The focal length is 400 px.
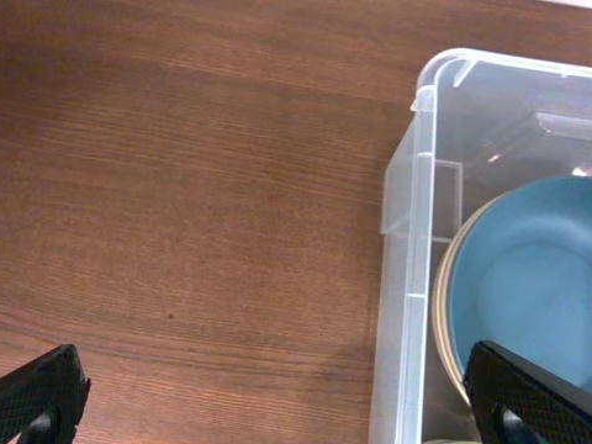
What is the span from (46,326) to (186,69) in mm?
262

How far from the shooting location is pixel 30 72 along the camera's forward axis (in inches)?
14.58

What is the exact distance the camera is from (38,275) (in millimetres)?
328

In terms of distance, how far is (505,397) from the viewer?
0.270ft

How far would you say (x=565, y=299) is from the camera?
1.082ft

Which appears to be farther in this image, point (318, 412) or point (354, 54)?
point (354, 54)

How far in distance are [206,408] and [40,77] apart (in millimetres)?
340

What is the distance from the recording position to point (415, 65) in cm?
40.4

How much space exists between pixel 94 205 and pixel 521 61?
34.0 cm

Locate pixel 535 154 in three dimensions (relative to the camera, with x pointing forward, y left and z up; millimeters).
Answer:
(331, -194, 55)

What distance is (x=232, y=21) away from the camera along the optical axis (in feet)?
1.31

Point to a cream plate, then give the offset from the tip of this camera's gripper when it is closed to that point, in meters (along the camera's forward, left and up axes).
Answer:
(440, 307), offset (0.186, -0.105, -0.025)

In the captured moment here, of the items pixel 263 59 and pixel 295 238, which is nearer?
pixel 295 238

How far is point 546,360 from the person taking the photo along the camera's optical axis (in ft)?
1.05

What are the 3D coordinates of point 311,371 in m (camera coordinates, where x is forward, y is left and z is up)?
(0.329, -0.012, -0.123)

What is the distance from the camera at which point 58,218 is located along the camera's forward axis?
34.0cm

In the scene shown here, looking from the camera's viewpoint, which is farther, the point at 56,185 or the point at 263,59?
the point at 263,59

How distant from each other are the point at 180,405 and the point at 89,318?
4.07 inches
